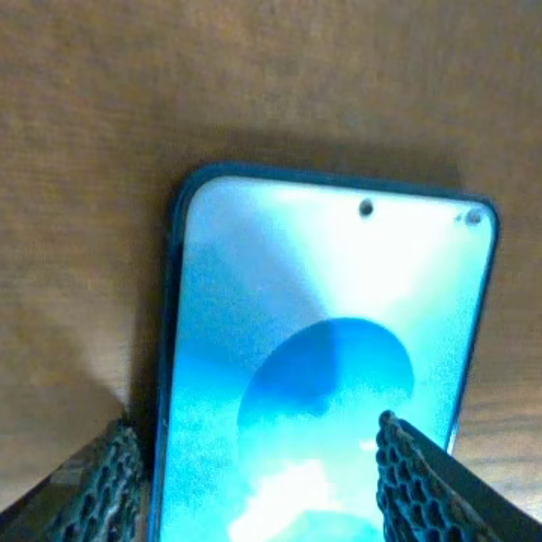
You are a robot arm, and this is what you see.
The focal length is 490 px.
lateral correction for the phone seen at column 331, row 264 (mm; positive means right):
14
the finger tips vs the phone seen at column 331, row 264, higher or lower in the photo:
lower
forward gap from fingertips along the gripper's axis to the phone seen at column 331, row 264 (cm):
1.7
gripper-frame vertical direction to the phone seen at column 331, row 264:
up
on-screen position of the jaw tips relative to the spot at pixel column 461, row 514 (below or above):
above
